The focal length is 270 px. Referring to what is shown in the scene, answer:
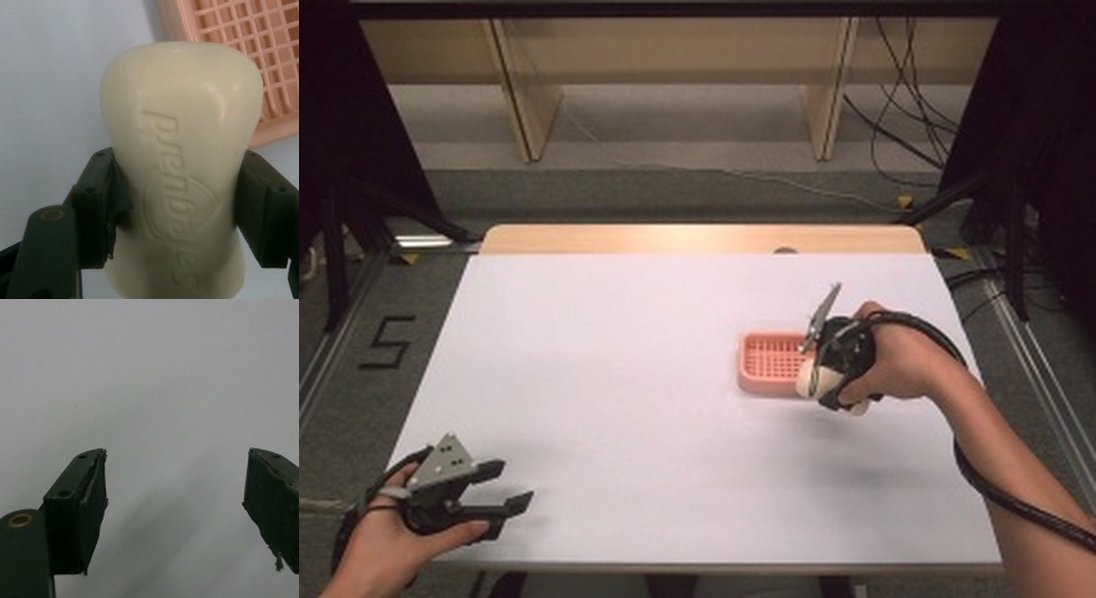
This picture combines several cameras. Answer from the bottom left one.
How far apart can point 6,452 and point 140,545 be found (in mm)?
91

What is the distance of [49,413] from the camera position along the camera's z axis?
0.552 ft

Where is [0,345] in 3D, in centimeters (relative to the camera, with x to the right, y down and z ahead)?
(-10.4, -7.2, 19.0)

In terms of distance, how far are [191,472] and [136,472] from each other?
0.032 m

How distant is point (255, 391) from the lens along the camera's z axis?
0.188 metres

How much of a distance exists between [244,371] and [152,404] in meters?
0.075

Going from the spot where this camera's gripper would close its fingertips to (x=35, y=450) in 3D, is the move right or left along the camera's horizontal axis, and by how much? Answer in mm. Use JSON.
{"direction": "left", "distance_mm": 77}

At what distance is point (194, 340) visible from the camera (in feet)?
0.670

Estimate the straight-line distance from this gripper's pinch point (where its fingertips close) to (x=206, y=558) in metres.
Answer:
0.058

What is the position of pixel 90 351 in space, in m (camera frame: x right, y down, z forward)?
(-0.042, -0.068, 0.192)

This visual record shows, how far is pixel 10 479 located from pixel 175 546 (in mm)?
96

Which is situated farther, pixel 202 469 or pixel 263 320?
pixel 263 320

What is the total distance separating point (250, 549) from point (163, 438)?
0.079 metres

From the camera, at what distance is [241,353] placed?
7.98 inches

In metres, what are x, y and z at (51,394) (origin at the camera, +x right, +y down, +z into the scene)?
(-0.063, -0.035, 0.174)

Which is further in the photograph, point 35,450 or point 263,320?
point 263,320

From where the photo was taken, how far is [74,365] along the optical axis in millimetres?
185

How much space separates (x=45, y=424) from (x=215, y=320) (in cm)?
15.4

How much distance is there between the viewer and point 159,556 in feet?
0.450

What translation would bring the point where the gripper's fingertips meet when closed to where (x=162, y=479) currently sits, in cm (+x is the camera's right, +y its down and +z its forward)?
(-0.4, 1.0, 4.2)

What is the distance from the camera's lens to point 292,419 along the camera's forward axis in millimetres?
181

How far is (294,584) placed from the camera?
0.447 feet

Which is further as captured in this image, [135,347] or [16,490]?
[135,347]

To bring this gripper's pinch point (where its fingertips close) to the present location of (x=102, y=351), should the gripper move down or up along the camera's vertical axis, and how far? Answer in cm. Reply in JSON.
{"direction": "up", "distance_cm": 7.6}

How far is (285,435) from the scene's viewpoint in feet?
0.573
